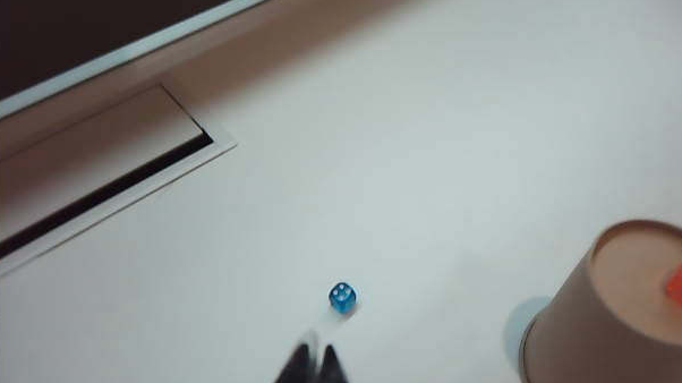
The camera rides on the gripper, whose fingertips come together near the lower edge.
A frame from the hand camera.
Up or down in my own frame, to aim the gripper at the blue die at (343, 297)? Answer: Down.
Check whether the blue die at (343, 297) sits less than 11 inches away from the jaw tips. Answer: Yes.
